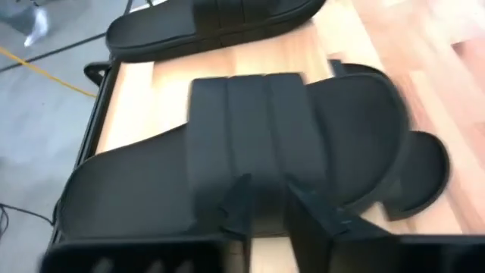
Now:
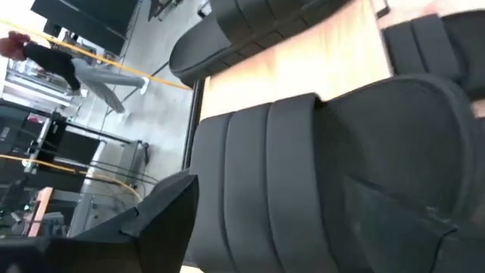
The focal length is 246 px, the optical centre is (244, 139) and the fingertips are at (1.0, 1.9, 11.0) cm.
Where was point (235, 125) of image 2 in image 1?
[235, 89]
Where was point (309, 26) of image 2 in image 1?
[268, 38]
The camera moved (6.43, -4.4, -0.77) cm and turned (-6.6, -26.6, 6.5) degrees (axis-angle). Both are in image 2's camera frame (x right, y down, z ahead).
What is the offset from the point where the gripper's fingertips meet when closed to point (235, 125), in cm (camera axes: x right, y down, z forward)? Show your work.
In image 1: (235, 89)
Lens distortion: small
With the camera's turn undone = (235, 89) rotated by (6.6, 26.6, -6.5) degrees = (349, 46)
Disparity in x = 349 - 235 = 114 px
Pixels from centre = 349 - 244 = 105 px
Depth = (focal length · move right - pixels from centre · move ahead) / disparity = (246 · 6.43 - 105 · (-0.77)) / 114 = (1581.78 - (-80.85)) / 114 = 1662.63 / 114 = 14.6 cm
Right of the camera = (x - centre x) · depth / focal length = (235 - 244) · 14.6 / 246 = -0.5 cm
Down from the camera = (y - centre y) · depth / focal length = (125 - 139) · 14.6 / 246 = -0.8 cm
Offset = (right, down, depth) - fingertips = (-0.5, -0.8, 14.6) - (1.0, 1.9, 11.0) = (-1.5, -2.7, 3.6) cm
Would closing now pinch that exact spot? no
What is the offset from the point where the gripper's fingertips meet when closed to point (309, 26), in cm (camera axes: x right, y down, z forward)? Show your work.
In image 1: (268, 38)
Lens distortion: small
With the camera's turn undone = (268, 38) rotated by (6.6, 26.6, -6.5) degrees = (387, -28)
Disparity in x = 387 - 309 = 78 px
Pixels from centre = 387 - 244 = 143 px
Depth = (focal length · move right - pixels from centre · move ahead) / disparity = (246 · 6.43 - 143 · (-0.77)) / 78 = (1581.78 - (-110.11)) / 78 = 1691.89 / 78 = 21.7 cm
Right of the camera = (x - centre x) · depth / focal length = (309 - 244) · 21.7 / 246 = 5.7 cm
Down from the camera = (y - centre y) · depth / focal length = (26 - 139) · 21.7 / 246 = -10.0 cm
Offset = (right, down, depth) - fingertips = (5.7, -10.0, 21.7) - (1.0, 1.9, 11.0) = (4.7, -11.9, 10.7) cm
Would closing now pinch that exact spot? no
